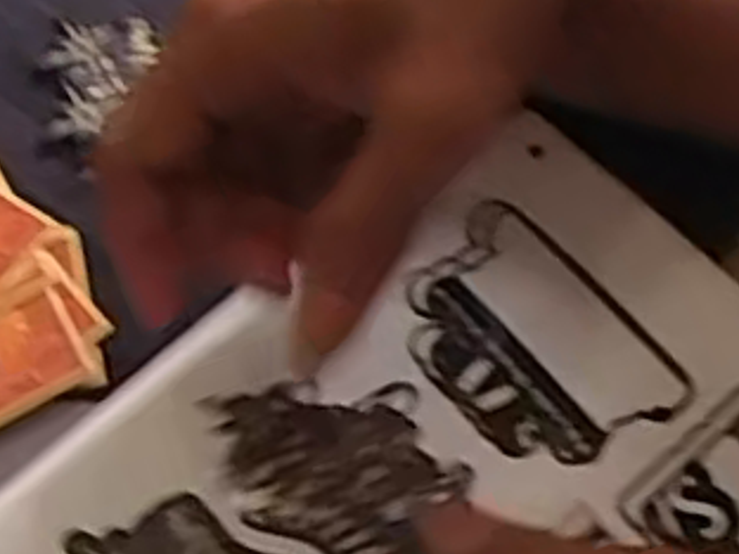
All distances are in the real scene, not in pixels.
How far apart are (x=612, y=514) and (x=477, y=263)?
0.08 meters

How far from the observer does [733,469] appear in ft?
1.21

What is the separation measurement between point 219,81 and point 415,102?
0.162 feet

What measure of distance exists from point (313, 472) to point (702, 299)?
0.14 m

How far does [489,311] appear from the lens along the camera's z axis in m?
0.39

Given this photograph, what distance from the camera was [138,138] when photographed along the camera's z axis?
311 mm

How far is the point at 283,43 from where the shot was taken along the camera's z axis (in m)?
0.30

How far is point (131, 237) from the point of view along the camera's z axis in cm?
32.3

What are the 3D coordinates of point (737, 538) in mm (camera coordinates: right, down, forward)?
(99, 70, 362)

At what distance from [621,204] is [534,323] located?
0.151ft

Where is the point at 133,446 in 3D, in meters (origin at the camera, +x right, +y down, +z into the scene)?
(-0.066, 0.047, 0.368)

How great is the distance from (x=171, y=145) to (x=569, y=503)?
14.5cm

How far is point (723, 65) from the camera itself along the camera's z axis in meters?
0.36

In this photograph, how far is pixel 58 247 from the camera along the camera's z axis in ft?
1.37

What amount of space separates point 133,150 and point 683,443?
0.562 ft

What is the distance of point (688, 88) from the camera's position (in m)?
0.36

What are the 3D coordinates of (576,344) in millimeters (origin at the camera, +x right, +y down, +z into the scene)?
(59, 19, 383)

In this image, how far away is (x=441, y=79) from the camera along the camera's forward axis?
0.940ft
